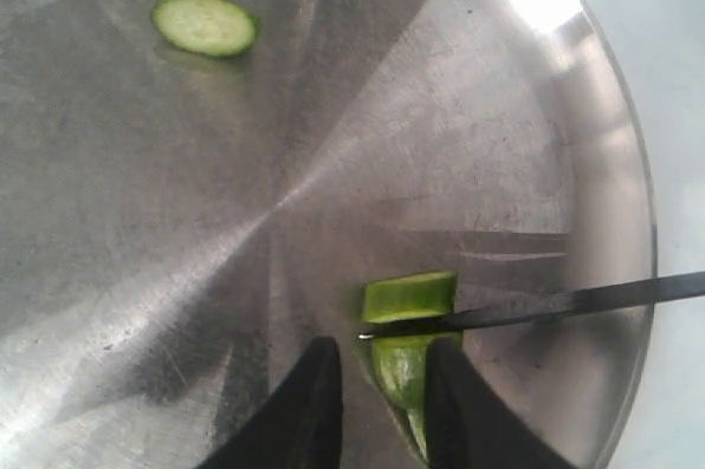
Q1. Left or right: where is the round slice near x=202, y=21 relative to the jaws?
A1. left

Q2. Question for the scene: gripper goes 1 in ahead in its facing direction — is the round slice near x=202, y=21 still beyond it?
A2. yes

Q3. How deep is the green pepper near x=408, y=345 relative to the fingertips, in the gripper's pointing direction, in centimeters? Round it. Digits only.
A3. 3

